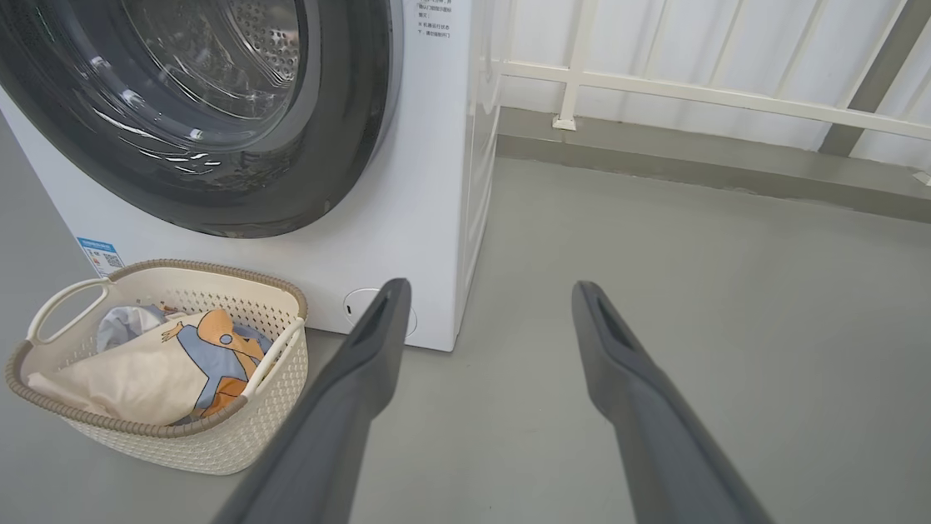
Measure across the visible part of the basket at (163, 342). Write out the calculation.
Real span ≈ 23.6 cm
Edges: (134, 455), (185, 261)
Span in pixels = √((185 − 134)² + (455 − 261)²) = 201 px
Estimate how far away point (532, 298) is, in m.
0.714
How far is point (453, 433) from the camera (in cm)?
50.7
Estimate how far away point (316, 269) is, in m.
0.527
